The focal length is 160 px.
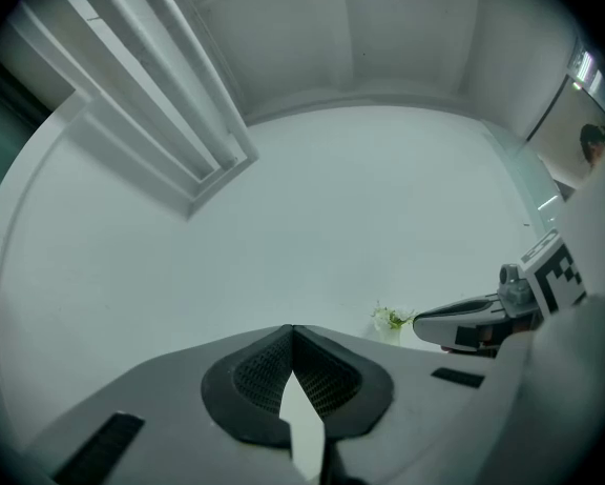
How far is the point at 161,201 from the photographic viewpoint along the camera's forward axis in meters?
0.81

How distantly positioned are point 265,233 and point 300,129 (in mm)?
889

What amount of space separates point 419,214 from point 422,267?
263 mm

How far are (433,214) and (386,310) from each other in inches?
21.92

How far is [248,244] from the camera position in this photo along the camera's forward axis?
0.82 meters

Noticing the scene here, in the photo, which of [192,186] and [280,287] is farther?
[192,186]

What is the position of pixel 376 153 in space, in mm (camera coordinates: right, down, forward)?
(457, -545, 860)

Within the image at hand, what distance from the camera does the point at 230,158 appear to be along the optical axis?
1.07 m

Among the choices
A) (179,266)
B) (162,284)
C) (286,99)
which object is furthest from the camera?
(286,99)

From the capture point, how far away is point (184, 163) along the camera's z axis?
99.1 centimetres

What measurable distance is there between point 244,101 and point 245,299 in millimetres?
2255

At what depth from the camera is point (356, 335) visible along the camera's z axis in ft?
1.87

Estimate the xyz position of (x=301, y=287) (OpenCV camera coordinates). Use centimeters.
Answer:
(-0.1, 20.0, 68.4)

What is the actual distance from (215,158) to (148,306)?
1115 mm

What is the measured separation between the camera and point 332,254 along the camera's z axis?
70.8cm

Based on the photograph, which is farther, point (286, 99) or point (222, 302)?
point (286, 99)

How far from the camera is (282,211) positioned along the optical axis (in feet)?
2.78

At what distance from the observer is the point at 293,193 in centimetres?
87.7

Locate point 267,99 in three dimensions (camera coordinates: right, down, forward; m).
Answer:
(-0.421, -1.855, 1.615)

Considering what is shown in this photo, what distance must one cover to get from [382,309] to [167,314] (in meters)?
1.19

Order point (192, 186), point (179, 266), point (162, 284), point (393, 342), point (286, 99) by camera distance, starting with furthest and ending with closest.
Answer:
point (286, 99), point (192, 186), point (179, 266), point (162, 284), point (393, 342)

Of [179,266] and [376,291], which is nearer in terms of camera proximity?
[376,291]

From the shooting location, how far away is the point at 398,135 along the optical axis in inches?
34.75
